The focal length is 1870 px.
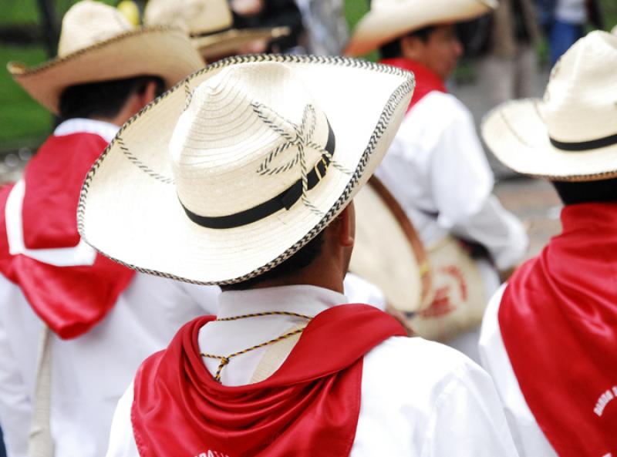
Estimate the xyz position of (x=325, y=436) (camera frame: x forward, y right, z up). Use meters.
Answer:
(3.02, 0.03, -0.34)

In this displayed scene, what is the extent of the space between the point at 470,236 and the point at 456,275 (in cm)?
23

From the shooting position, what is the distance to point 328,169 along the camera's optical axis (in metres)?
3.34

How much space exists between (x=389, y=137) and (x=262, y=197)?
1.42ft

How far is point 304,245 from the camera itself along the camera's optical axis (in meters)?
3.20

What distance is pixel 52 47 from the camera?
47.7ft

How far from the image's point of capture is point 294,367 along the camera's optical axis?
10.1ft

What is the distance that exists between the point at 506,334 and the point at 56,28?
11.1 metres

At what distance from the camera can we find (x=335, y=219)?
3367 mm

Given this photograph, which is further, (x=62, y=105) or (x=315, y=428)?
(x=62, y=105)

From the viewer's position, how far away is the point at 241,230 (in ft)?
10.7

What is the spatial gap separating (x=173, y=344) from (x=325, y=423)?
587 millimetres

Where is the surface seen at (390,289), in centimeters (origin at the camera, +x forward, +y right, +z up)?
(673, 29, -22)

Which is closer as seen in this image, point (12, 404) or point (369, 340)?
point (369, 340)

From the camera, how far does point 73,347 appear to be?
5156 mm

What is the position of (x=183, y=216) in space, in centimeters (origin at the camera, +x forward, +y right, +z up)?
(359, -24, 2)

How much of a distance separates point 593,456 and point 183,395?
135 cm

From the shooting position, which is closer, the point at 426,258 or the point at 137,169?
the point at 137,169

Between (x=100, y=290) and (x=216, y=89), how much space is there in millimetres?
1867

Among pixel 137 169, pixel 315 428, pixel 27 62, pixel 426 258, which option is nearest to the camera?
pixel 315 428

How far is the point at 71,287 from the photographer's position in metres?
5.02

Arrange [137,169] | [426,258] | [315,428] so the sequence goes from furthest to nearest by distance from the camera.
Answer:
[426,258], [137,169], [315,428]

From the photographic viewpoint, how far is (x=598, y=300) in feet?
14.1
